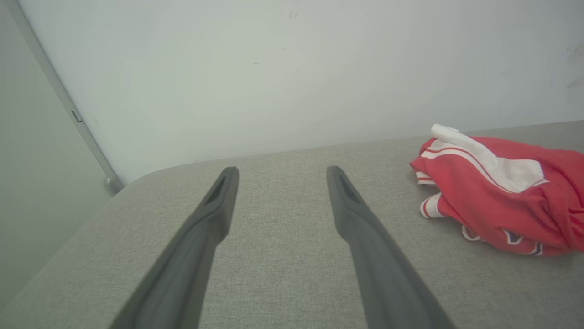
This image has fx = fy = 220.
What depth would a depth sensor at the camera report for the point at column 57, row 239? Answer in a sentence.
=> Looking through the camera, the point at column 57, row 239 is about 54.1 centimeters away.
Which one's further back, the point at column 512, row 264 or the point at column 370, row 192? Answer in a sentence.
=> Comparing how far the point at column 512, row 264 and the point at column 370, row 192 are from the camera, the farther is the point at column 370, row 192.
Is the point at column 317, row 92 further back in the scene than the point at column 497, row 256?
=> Yes.
Is the point at column 492, row 94 or the point at column 117, row 304 the nearer one? Answer in a sentence.
=> Measured from the camera, the closer of the point at column 492, row 94 and the point at column 117, row 304 is the point at column 117, row 304.
What's the straight distance from the point at column 492, row 94 over to the point at column 370, row 192? Answer in a sentence.
=> In the real scene, the point at column 492, row 94 and the point at column 370, row 192 are separated by 56.2 centimeters, point to point.
Measure how far the point at column 512, row 264 and the point at column 117, row 304 are from each other. Answer in a sentence.
=> The point at column 117, row 304 lies at a distance from the point at column 512, row 264 of about 37.8 centimeters.
